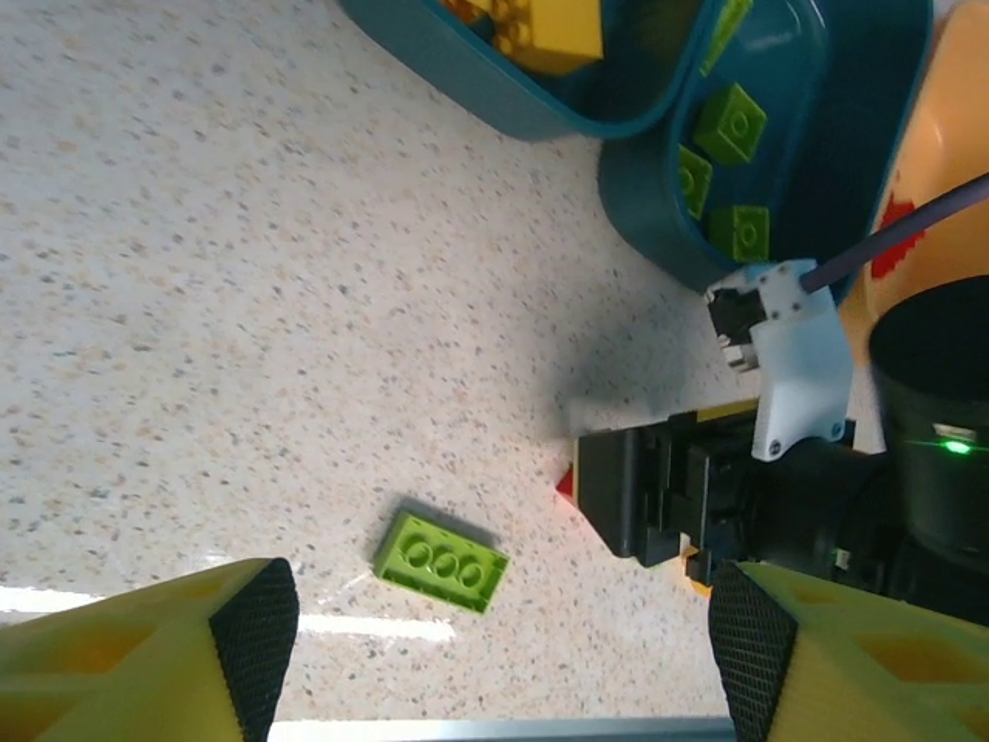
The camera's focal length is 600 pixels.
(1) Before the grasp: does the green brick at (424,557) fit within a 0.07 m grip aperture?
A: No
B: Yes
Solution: B: Yes
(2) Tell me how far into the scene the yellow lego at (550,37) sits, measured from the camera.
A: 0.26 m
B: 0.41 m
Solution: A: 0.26 m
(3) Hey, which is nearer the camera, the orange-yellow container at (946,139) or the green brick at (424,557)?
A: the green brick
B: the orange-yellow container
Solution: A: the green brick
